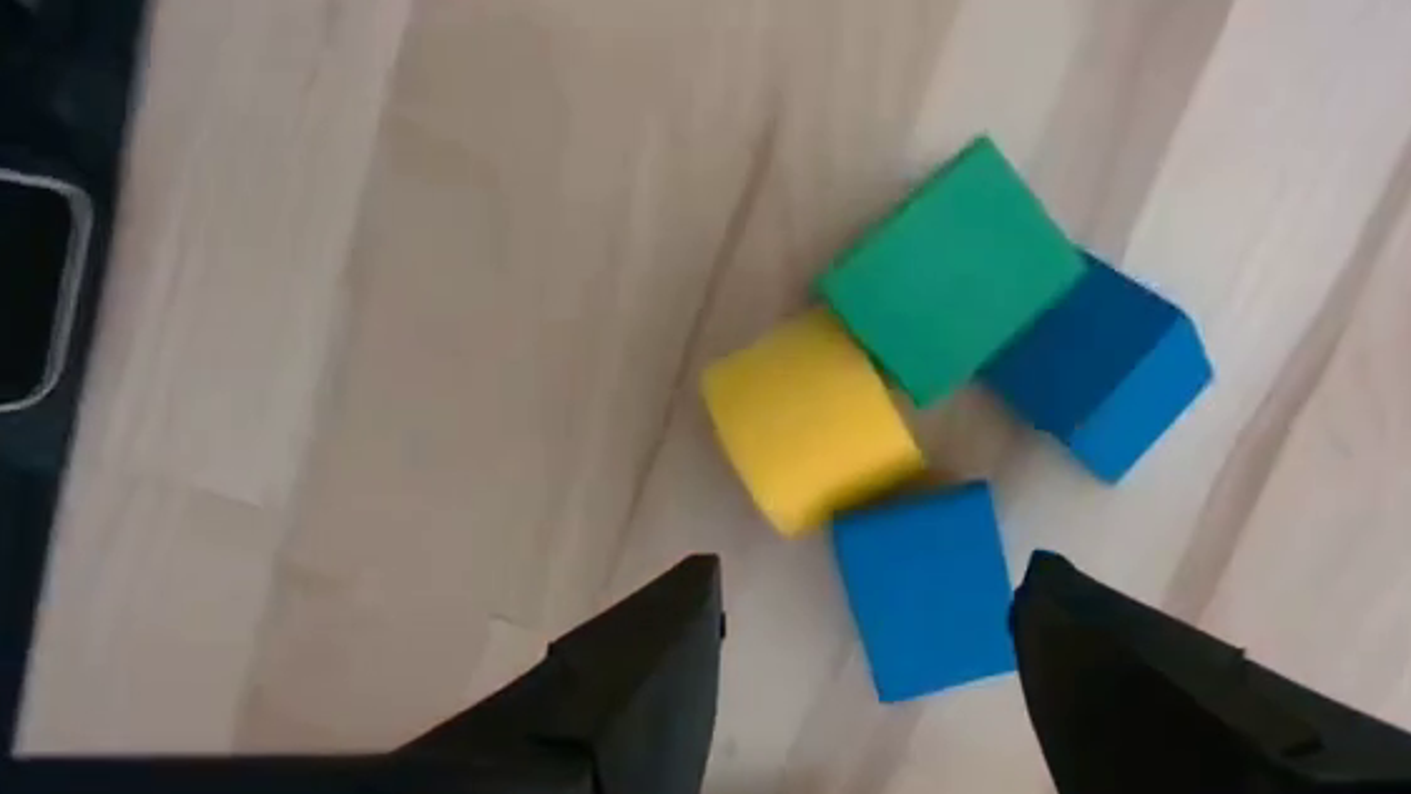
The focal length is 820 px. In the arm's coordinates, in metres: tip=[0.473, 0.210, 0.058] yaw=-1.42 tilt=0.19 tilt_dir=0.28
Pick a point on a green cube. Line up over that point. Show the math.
Green cube: at (945, 267)
Going straight down, the gripper lands at: (855, 505)
Error right in the picture: about 0.016 m
Error up in the picture: about 0.043 m
Picture right, in the arm's axes = (cos(yaw), sin(yaw)) = (cos(-1.42), sin(-1.42)) = (0.150, -0.989)
Picture up, in the arm's axes = (-sin(yaw), cos(yaw)) = (0.989, 0.150)
Move = error right * picture right + error up * picture up = 0.016 * (0.150, -0.989) + 0.043 * (0.989, 0.150) = (0.045, -0.009) m
Goal = tip + move = (0.473, 0.210) + (0.045, -0.009) = (0.518, 0.201) m
Distance to move = sqrt(0.045^2 + (-0.009)^2) = 0.046 m
Already lined up (within 0.02 m)? 0.046 >= 0.02, so no
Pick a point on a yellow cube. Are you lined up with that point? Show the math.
Yellow cube: at (807, 415)
Going straight down, the gripper lands at: (855, 505)
Error right in the picture: about -0.009 m
Error up in the picture: about 0.016 m
Picture right, in the arm's axes = (cos(yaw), sin(yaw)) = (cos(-1.42), sin(-1.42)) = (0.150, -0.989)
Picture up, in the arm's axes = (-sin(yaw), cos(yaw)) = (0.989, 0.150)
Move = error right * picture right + error up * picture up = -0.009 * (0.150, -0.989) + 0.016 * (0.989, 0.150) = (0.014, 0.011) m
Goal = tip + move = (0.473, 0.210) + (0.014, 0.011) = (0.487, 0.221) m
Distance to move = sqrt(0.014^2 + 0.011^2) = 0.018 m
Lined up (within 0.02 m)? 0.018 < 0.02, so yes
